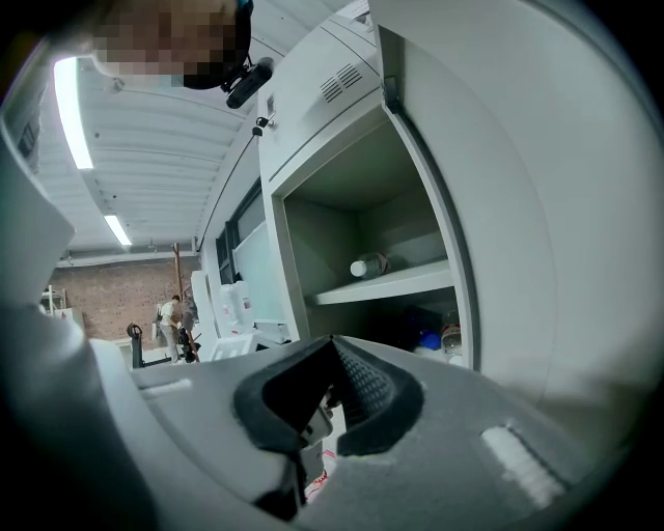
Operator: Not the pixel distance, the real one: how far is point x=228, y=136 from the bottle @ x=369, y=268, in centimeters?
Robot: around 201.6 centimeters
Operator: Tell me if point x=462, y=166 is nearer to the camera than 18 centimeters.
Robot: yes
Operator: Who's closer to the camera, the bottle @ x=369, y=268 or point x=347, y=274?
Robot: the bottle @ x=369, y=268
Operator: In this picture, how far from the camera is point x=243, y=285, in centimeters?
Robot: around 128.8 centimeters
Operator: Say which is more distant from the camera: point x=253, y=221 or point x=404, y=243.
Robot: point x=253, y=221
